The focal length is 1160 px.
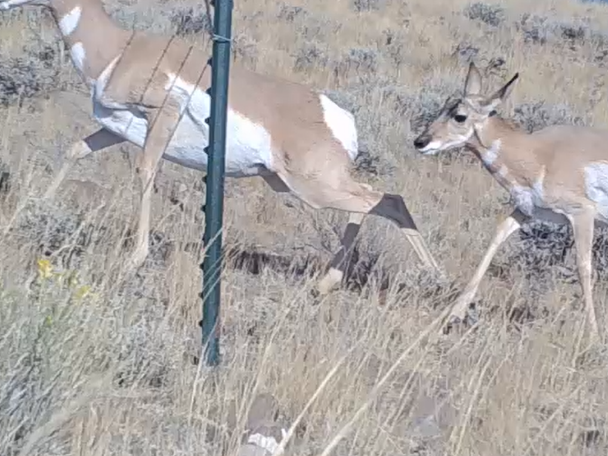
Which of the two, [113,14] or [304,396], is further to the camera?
[113,14]

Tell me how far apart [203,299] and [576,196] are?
344 cm

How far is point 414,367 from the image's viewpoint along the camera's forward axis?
4602 mm

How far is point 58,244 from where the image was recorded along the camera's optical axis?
6.82m

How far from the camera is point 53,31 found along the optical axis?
14.0 metres

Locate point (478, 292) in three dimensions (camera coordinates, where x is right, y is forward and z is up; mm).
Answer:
(1243, 8163, -456)

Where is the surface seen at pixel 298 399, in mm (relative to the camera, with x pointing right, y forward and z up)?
(-22, 4564, -674)

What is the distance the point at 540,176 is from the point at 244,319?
2735 mm

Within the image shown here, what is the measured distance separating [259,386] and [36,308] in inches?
37.6

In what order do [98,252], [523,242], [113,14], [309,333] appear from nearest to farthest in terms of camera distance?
[309,333]
[98,252]
[523,242]
[113,14]

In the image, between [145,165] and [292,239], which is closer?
[145,165]

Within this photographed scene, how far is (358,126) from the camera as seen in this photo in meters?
12.5

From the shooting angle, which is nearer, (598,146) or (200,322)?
(200,322)

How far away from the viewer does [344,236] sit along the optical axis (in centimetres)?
743

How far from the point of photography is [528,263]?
9463 mm

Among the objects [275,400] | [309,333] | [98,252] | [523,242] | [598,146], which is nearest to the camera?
[275,400]

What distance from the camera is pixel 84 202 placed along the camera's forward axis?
8251mm

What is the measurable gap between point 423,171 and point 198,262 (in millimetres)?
6926

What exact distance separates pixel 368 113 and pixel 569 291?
475cm

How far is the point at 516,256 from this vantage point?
9.56 m

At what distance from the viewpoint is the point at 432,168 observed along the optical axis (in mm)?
12112

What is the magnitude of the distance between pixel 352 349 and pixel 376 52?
41.7ft

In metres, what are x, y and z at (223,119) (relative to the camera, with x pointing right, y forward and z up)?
(-0.34, 4.98, 0.46)
